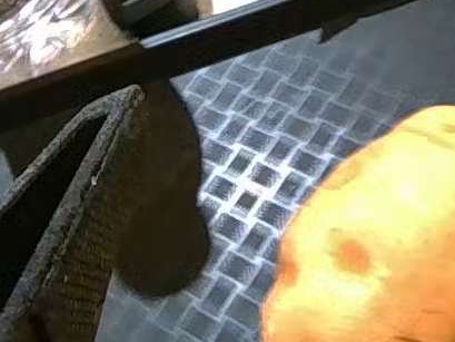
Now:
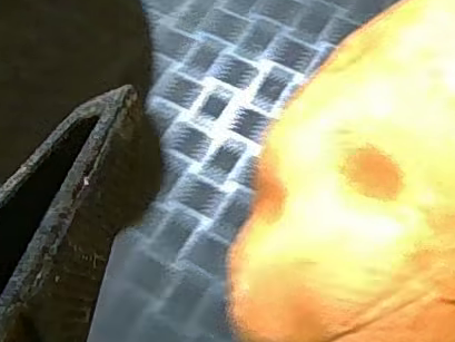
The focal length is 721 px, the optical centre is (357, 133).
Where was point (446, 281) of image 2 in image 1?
[397, 325]
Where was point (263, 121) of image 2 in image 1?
[282, 213]
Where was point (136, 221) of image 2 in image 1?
[189, 284]
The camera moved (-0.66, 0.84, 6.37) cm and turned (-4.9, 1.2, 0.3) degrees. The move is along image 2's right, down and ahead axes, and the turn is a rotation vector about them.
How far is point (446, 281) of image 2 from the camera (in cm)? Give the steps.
Match in image 1: (397, 325)
Lens distortion: small
Without the rotation = (397, 325) rotated by (4.9, -1.2, -0.3) degrees = (382, 260)
Parallax in x = 382 − 446 = -64 px
Pixels from centre = 382 − 357 = 25 px
Depth = (focal length × move right − pixels from centre × move ahead) ÷ parallax = (721 × (-0.66) − 25 × 6.37) ÷ (-64) = (-475.86 − 159.25) ÷ (-64) = -635.11 ÷ (-64) = 9.9 cm
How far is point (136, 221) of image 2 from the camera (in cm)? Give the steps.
Match in image 1: (189, 284)
Lens distortion: small
Without the rotation = (189, 284) rotated by (4.9, -1.2, -0.3) degrees = (176, 222)
Parallax in x = 176 − 136 = 40 px
Pixels from centre = 176 − 357 = -181 px
Depth = (focal length × move right − pixels from centre × move ahead) ÷ parallax = (721 × (-0.66) − (-181) × 6.37) ÷ 40 = (-475.86 − (-1152.97)) ÷ 40 = 677.11 ÷ 40 = 16.9 cm
